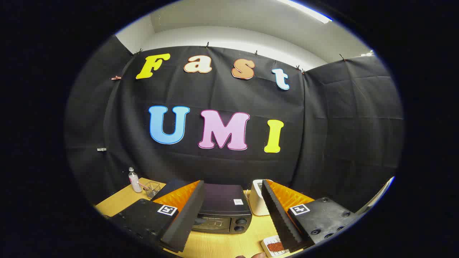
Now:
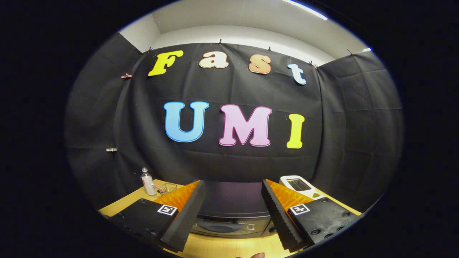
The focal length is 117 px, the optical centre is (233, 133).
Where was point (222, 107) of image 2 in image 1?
[202, 112]
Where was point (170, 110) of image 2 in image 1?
[154, 113]
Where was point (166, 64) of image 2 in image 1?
[153, 68]
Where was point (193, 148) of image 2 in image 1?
[175, 149]
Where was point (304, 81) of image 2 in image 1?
[288, 87]
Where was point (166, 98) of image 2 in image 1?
[151, 102]
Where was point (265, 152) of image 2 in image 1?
[242, 155]
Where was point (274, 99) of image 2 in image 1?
[253, 104]
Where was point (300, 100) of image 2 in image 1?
[281, 105]
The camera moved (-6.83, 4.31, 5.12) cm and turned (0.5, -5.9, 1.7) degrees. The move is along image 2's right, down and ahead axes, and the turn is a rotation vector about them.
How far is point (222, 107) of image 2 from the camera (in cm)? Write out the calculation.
Match in image 1: (202, 112)
Lens distortion: too large to triangulate
Depth ≈ 78.0 cm
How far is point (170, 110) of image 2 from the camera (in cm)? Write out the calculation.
Match in image 1: (154, 113)
Lens distortion: too large to triangulate
Depth ≈ 72.4 cm
